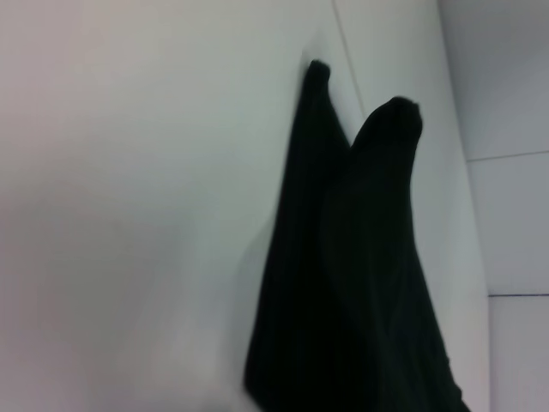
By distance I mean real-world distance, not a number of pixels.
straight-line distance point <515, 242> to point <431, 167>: 59.1 cm
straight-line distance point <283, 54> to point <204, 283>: 13.5 cm
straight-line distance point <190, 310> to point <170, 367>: 1.9 cm
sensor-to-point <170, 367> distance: 15.7 cm
